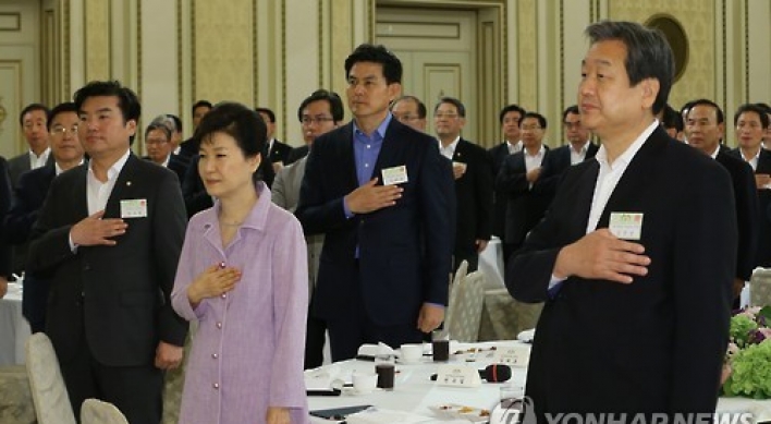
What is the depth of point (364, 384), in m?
3.727
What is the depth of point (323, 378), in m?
3.871
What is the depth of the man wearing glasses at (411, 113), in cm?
793.8
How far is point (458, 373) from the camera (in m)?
3.848
